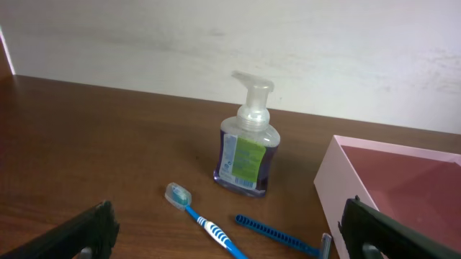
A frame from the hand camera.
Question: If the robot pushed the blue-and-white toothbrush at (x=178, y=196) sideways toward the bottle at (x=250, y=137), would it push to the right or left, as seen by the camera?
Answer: right

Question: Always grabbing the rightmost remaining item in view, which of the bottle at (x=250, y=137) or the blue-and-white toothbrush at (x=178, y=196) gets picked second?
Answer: the blue-and-white toothbrush

